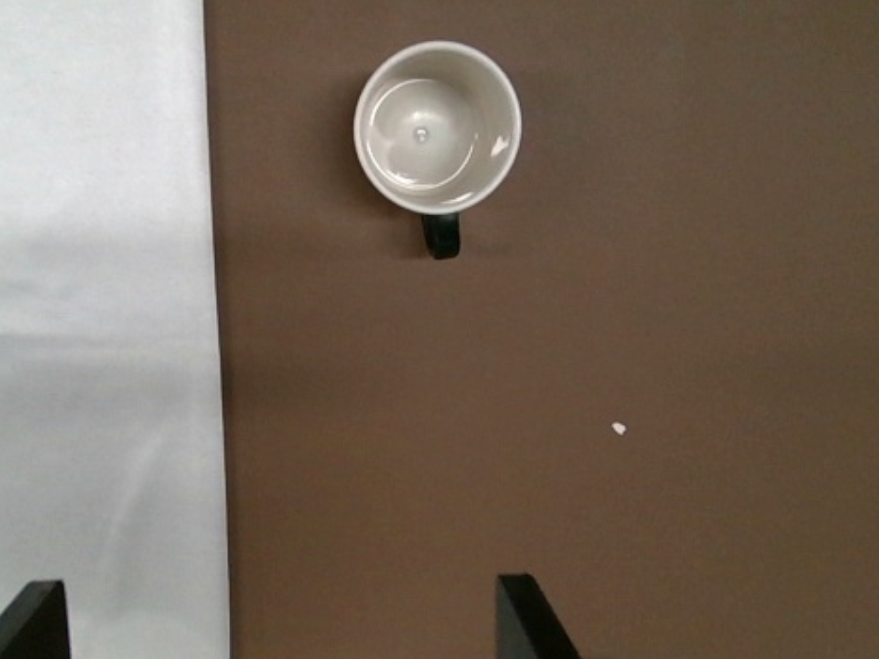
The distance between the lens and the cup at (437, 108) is 49 centimetres.
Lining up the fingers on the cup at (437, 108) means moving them 8 centimetres to the right and 16 centimetres up.
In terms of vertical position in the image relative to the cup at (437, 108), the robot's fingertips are further down.
